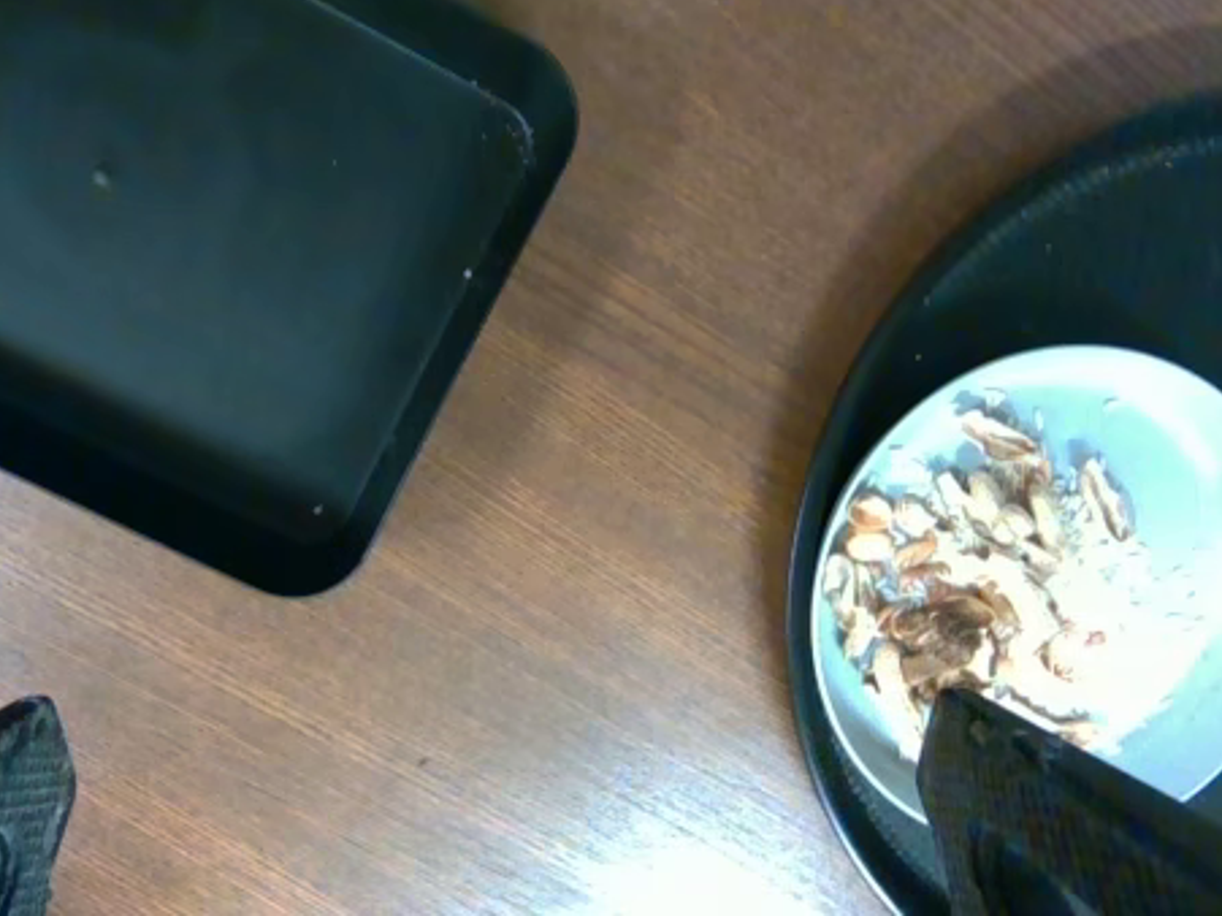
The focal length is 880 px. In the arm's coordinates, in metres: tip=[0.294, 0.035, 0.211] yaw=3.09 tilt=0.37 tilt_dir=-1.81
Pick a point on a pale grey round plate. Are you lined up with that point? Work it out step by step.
Pale grey round plate: pixel (1117, 405)
Where the gripper would land: (455, 466)
Error right in the image ≈ 0.244 m
Error up in the image ≈ 0.025 m
Image right, in the arm's axes = (cos(yaw), sin(yaw)) = (cos(3.09), sin(3.09)) = (-0.999, 0.052)
Image up, in the arm's axes = (-sin(yaw), cos(yaw)) = (-0.052, -0.999)
Move = error right × image right + error up × image up = 0.244 × (-0.999, 0.052) + 0.025 × (-0.052, -0.999) = (-0.245, -0.012) m
Target = tip + move = (0.294, 0.035) + (-0.245, -0.012) = (0.049, 0.023) m
Distance to move = √((-0.245)² + (-0.012)²) = 0.245 m
Lined up (within 0.02 m)? 0.245 ≥ 0.02, so no
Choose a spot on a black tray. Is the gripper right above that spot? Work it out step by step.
Black tray: pixel (101, 193)
Where the gripper would land: (455, 466)
Error right in the image ≈ -0.122 m
Error up in the image ≈ 0.094 m
Image right, in the arm's axes = (cos(yaw), sin(yaw)) = (cos(3.09), sin(3.09)) = (-0.999, 0.052)
Image up, in the arm's axes = (-sin(yaw), cos(yaw)) = (-0.052, -0.999)
Move = error right × image right + error up × image up = -0.122 × (-0.999, 0.052) + 0.094 × (-0.052, -0.999) = (0.117, -0.100) m
Target = tip + move = (0.294, 0.035) + (0.117, -0.100) = (0.411, -0.065) m
Distance to move = √(0.117² + (-0.100)²) = 0.154 m
Lined up (within 0.02 m)? 0.154 ≥ 0.02, so no
